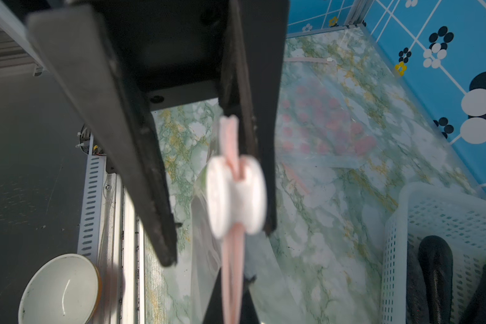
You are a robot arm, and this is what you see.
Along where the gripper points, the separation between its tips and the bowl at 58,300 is 16.0 cm.
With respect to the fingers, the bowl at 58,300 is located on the left.
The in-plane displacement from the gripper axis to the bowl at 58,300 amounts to 28.8 cm left and 28.3 cm down.
